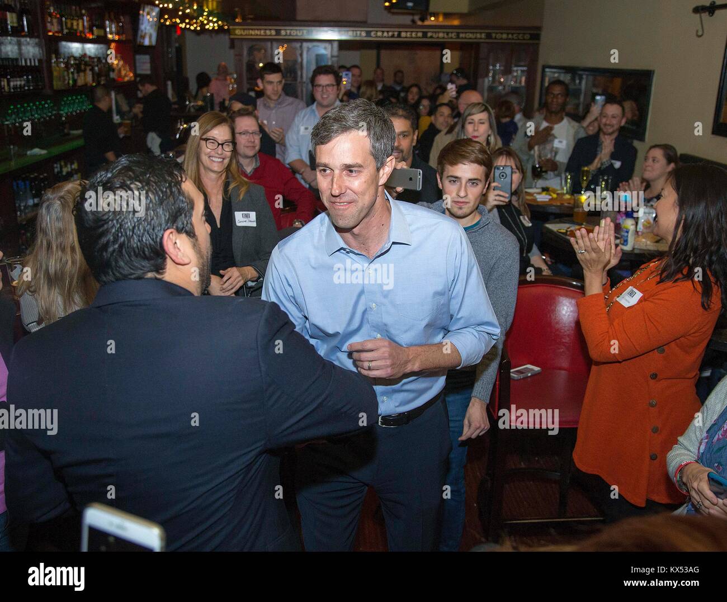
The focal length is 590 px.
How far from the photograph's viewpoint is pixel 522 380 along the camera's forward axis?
2.57 meters

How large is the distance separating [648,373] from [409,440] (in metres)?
0.89

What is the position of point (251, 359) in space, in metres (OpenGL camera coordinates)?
(-0.19, -0.10, -0.99)

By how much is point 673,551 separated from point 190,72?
15507 mm

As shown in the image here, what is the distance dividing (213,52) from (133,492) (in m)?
14.8

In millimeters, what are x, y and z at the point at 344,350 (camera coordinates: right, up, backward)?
(-57, -146, -1719)

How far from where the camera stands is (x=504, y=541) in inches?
31.8

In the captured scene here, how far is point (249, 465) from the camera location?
1.07m

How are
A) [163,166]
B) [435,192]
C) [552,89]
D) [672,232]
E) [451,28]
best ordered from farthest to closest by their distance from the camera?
[451,28]
[552,89]
[435,192]
[672,232]
[163,166]

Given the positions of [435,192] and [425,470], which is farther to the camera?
[435,192]

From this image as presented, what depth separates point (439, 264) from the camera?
1.67 m

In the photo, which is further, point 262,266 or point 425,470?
point 262,266

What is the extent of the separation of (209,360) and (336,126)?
831 mm

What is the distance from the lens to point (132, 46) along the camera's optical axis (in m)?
10.0

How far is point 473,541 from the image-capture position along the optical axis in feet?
8.29

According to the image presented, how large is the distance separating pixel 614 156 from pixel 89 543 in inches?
211

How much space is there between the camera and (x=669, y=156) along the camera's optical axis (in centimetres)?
424

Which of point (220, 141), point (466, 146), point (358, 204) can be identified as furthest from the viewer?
point (220, 141)

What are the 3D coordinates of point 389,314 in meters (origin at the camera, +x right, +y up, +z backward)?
(0.07, -0.04, -1.68)

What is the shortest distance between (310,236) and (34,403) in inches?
35.0

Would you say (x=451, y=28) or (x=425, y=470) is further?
(x=451, y=28)

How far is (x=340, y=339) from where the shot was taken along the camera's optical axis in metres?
1.71

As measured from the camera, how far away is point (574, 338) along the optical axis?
2643 millimetres
